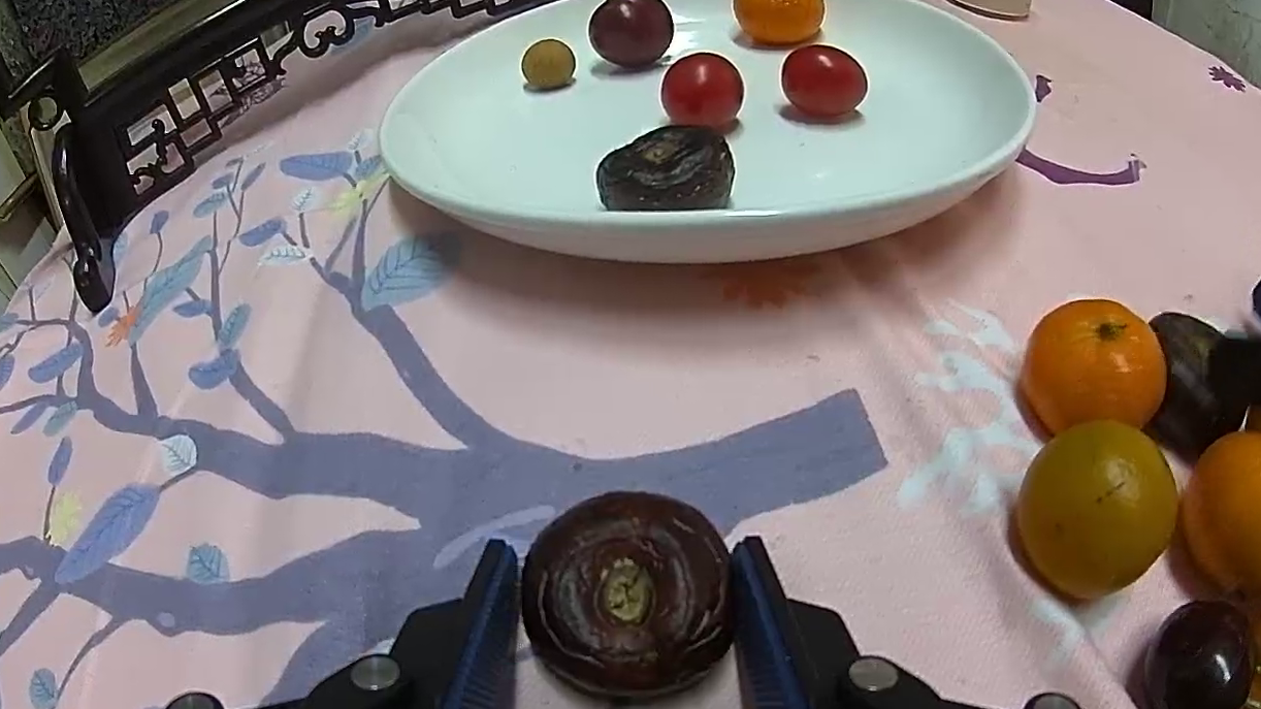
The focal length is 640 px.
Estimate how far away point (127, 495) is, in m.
0.164
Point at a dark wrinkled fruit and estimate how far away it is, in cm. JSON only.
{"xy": [628, 574], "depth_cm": 11.0}
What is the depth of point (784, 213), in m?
0.138
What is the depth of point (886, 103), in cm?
23.2
